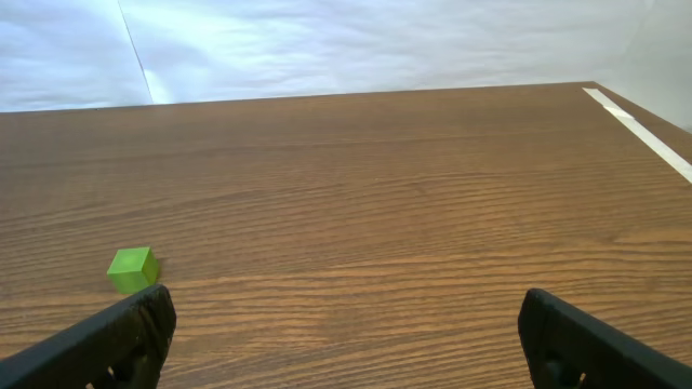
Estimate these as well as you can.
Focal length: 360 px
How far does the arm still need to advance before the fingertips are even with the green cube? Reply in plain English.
Close to 14.7 centimetres.
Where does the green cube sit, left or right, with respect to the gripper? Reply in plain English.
Going by the photo, left.
